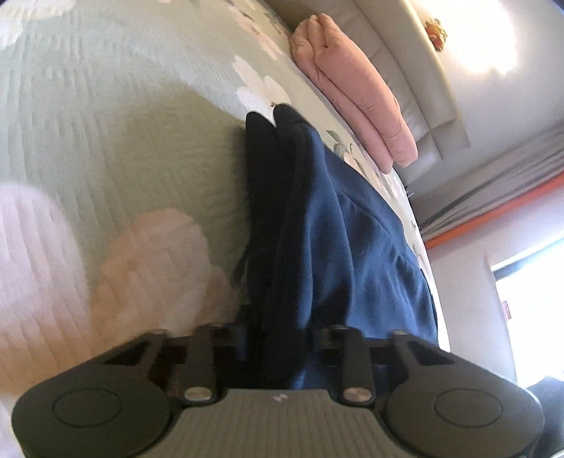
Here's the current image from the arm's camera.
- Give the depth of the padded headboard at (408,64) relative to the camera. In cm, please. A rough figure will do. Answer in a sentence.
- I'd say 113 centimeters.
- Let me know the depth of the folded pink garment at (354,86). In cm, please. A rough figure will do. Answer in a sentence.
- It's roughly 76 centimeters from the lens.
- How far from the camera would you say point (457,295) is? In cm, please. A rough figure will do. Tell me briefly.
- Somewhere near 159 centimeters.
- What's the camera depth reading for point (464,173)? In cm, please. A rough figure will do. Answer in a sentence.
- I'd say 176 centimeters.
- From the camera, how far is point (383,152)? In cm, please. A rough figure will do. Answer in a sentence.
- Its depth is about 98 centimeters.
- Between the folded pink garment at (354,86) and point (429,115), what's the distance? In cm, please. A rough figure will do. Answer in a sentence.
- It's about 90 centimeters.
- Tell me if point (429,115) is farther away than point (400,133). (Y/N)
- Y.
- What's the camera depth reading for point (438,88)? In cm, please. A rough figure will do. Tell me briefly.
- Depth: 121 centimeters.
